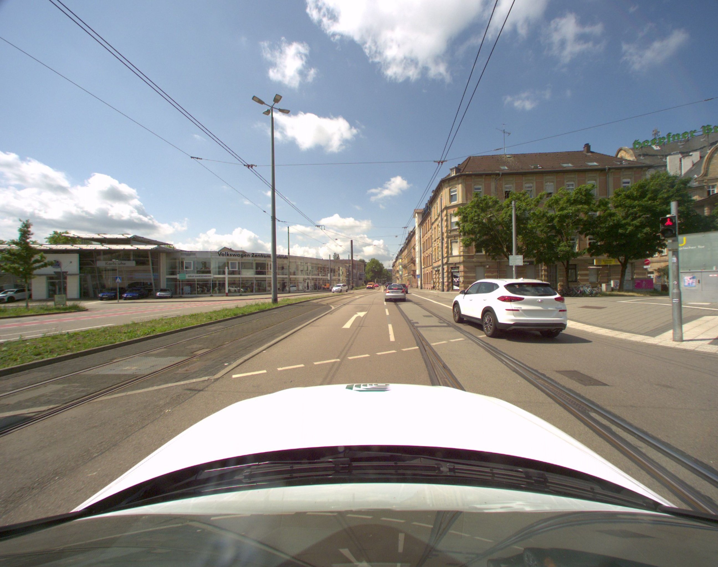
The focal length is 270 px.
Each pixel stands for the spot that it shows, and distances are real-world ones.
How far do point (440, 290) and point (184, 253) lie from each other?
40578 mm

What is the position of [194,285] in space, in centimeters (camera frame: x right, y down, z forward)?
(-3072, 69, 4878)

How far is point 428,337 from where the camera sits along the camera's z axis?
24.9 ft

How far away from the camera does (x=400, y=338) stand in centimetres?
773

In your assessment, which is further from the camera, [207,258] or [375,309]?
[207,258]

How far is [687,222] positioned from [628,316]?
2496cm

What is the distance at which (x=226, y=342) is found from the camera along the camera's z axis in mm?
7560

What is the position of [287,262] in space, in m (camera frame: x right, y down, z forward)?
(-14.68, -3.79, 51.72)

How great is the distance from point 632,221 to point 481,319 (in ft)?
96.3

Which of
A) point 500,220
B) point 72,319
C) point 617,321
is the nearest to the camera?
point 617,321

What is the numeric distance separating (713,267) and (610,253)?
13.6 m

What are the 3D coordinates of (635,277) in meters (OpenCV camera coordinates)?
(30.17, -0.48, 29.89)

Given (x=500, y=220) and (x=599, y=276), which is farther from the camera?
(x=599, y=276)

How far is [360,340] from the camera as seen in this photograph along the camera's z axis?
736 cm

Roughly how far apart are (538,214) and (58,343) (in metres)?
32.3

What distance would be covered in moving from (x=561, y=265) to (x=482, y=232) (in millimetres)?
16453

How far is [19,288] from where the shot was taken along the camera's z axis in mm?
38528

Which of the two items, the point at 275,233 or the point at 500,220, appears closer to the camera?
the point at 275,233

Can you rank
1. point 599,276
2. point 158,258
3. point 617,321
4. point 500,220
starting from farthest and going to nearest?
point 158,258
point 599,276
point 500,220
point 617,321

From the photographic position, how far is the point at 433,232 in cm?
4612

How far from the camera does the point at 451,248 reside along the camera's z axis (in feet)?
121

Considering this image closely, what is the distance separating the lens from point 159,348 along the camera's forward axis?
6.93 metres

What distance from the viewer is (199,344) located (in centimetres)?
723
